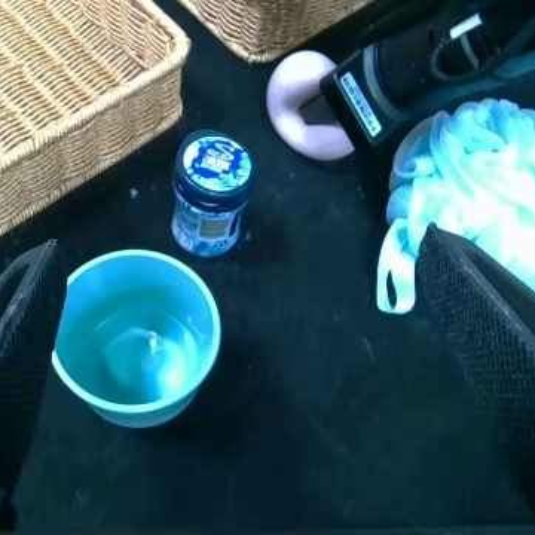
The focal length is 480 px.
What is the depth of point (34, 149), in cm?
29.6
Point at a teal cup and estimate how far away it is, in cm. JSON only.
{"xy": [141, 332], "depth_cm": 30.6}
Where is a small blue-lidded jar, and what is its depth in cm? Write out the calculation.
Position in the image: (214, 177)
Endpoints: (174, 185), (246, 203)
Size in the image = sqrt((246 - 174)^2 + (203 - 185)^2) = 74 px
True size ≈ 4.5 cm
Distance = focal length * true size / size in the image = 480 * 4.5 / 74 = 29.2 cm
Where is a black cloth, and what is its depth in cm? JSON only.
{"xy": [326, 437], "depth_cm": 29.6}
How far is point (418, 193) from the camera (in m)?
0.31
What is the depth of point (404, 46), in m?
0.28
